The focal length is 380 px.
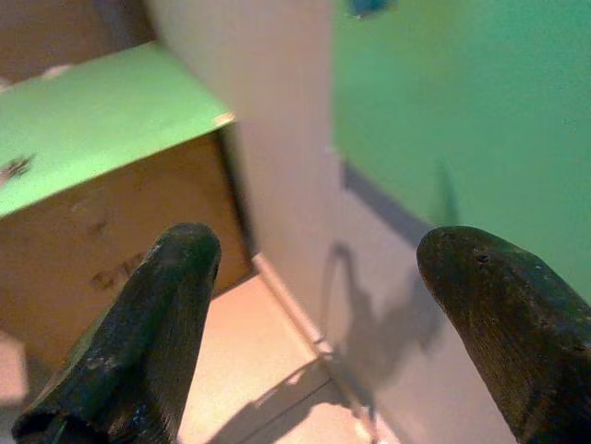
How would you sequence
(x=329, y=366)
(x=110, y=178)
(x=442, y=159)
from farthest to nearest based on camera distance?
(x=329, y=366) → (x=110, y=178) → (x=442, y=159)

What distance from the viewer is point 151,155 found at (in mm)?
630

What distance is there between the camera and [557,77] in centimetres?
16.0

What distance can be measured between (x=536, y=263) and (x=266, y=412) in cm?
87.5

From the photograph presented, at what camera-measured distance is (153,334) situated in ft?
0.199

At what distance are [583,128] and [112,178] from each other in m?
0.625

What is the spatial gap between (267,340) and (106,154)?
567 mm

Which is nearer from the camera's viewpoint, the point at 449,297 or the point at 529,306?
the point at 529,306

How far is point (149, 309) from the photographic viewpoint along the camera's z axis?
6.3 cm

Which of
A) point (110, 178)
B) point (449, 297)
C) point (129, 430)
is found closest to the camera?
point (129, 430)

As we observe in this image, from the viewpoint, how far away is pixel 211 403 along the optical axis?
84.9 centimetres

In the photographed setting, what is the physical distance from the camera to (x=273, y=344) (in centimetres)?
92.6

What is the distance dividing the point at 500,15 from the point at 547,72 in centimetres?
3.5

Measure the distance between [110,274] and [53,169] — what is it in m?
0.241

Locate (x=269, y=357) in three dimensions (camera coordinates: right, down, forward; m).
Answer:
(-0.063, 0.338, 0.907)

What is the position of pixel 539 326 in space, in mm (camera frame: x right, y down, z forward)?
(42, 19, 63)

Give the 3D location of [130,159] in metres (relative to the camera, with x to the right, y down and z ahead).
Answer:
(-0.275, -0.098, 0.624)

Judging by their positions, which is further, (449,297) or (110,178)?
(110,178)

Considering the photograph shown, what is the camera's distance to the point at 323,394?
84.0 cm

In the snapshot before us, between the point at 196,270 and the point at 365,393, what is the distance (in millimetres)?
665

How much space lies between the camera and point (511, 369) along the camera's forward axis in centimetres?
6.8

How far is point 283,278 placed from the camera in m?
0.833

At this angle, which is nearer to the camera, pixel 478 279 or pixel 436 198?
pixel 478 279
